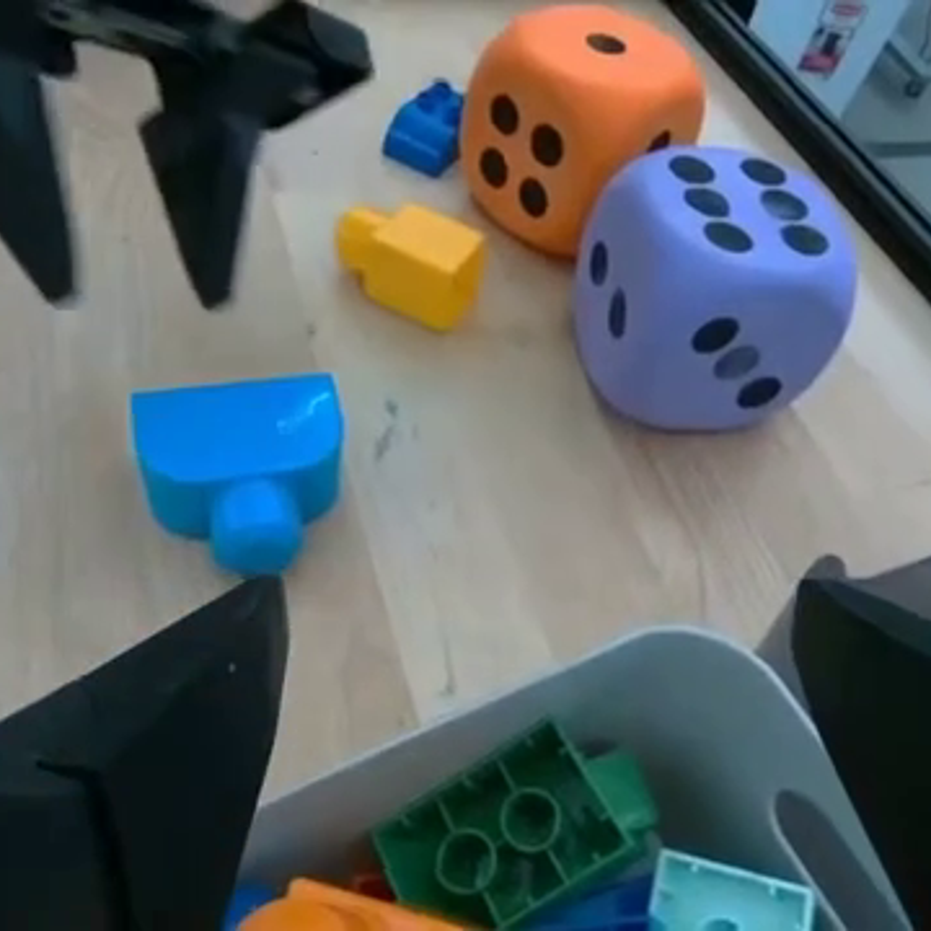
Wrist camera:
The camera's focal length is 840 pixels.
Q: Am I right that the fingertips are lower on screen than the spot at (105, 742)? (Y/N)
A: N.
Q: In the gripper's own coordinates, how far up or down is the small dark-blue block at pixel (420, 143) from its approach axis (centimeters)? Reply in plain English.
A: The up/down move of the end effector in its own frame that lines it up with the small dark-blue block at pixel (420, 143) is 6.2cm up.
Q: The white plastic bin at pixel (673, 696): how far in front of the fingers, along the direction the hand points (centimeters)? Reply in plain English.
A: The gripper's remaining advance to be level with the white plastic bin at pixel (673, 696) is 6.7cm.
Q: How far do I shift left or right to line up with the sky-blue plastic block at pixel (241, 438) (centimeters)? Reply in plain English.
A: The lateral offset of the sky-blue plastic block at pixel (241, 438) from the gripper fingertips is 7.8cm to the left.
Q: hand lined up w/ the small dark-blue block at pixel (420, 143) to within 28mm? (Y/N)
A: N
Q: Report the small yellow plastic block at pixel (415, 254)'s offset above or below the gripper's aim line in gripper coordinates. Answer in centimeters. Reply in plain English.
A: In the gripper's own frame, the vertical correction needed to align with the small yellow plastic block at pixel (415, 254) is 2.1cm up.
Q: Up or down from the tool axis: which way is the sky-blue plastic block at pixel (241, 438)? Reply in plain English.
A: To aim directly at the sky-blue plastic block at pixel (241, 438), the end effector must shift, in its own frame, down.
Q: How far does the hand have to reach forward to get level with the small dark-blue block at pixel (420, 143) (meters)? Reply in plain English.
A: Projected onto the approach axis, the distance from the fingertips to the small dark-blue block at pixel (420, 143) comes to 0.329m.
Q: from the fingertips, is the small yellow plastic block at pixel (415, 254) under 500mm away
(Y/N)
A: Y
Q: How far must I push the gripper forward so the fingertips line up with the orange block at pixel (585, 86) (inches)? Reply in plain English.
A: The along-axis distance from the fingertips to the orange block at pixel (585, 86) works out to 10.2in.
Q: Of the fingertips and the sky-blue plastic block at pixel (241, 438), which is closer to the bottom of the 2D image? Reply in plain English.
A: The fingertips are closer to the bottom edge than the sky-blue plastic block at pixel (241, 438).
